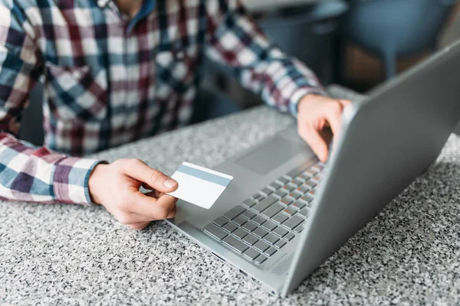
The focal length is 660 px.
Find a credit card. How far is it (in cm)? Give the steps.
Location: (199, 184)
Endpoints: (171, 177), (225, 187)
Apparent size = √((225 - 171)² + (187 - 177)²) = 55 px
Actual size ≈ 7.6 cm
Depth = focal length · actual size / apparent size = 660 · 7.6 / 55 = 91.2 cm
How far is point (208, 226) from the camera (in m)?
0.906
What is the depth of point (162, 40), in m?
1.352
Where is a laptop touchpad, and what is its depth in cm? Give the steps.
Location: (272, 155)
Endpoints: (236, 163), (307, 147)
Apparent size = √((307 - 236)² + (163 - 147)²) = 73 px
Actual size ≈ 12.0 cm
Depth = focal length · actual size / apparent size = 660 · 12.0 / 73 = 108.5 cm
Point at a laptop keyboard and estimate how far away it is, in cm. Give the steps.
Location: (269, 216)
Endpoints: (228, 246), (323, 174)
Apparent size = √((323 - 228)² + (246 - 174)²) = 119 px
Actual size ≈ 16.6 cm
Depth = focal length · actual size / apparent size = 660 · 16.6 / 119 = 92.1 cm
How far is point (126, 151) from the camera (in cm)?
114.1
